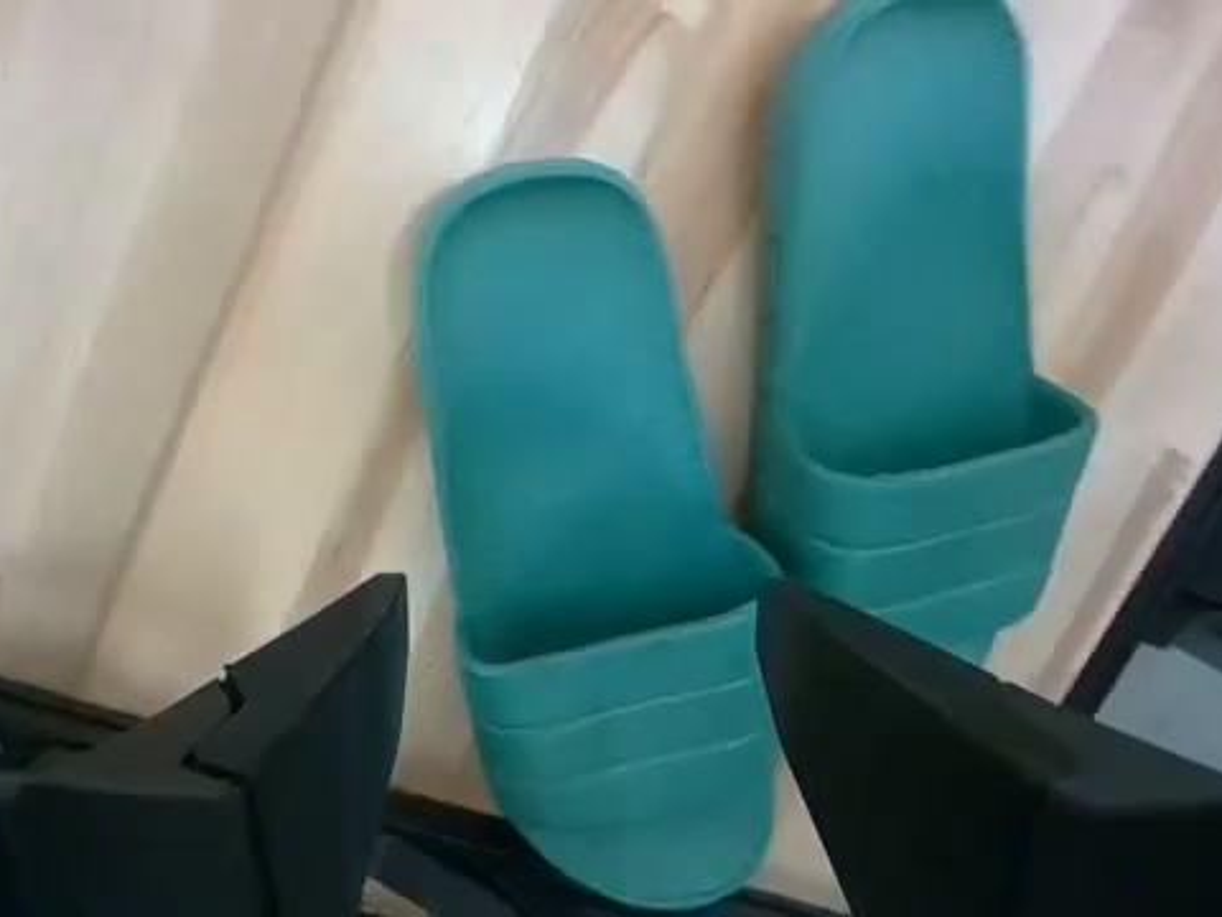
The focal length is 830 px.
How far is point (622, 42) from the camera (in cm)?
25.5
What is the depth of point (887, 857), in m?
0.077
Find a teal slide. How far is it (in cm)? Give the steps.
Location: (609, 571)
Edge pixels: (450, 557), (727, 518)
Apparent size = sqrt((727 - 450)^2 + (557 - 518)^2) = 280 px
Real size ≈ 9.2 cm
Depth = focal length * real size / apparent size = 830 * 9.2 / 280 = 27.3 cm
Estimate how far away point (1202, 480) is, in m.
0.341
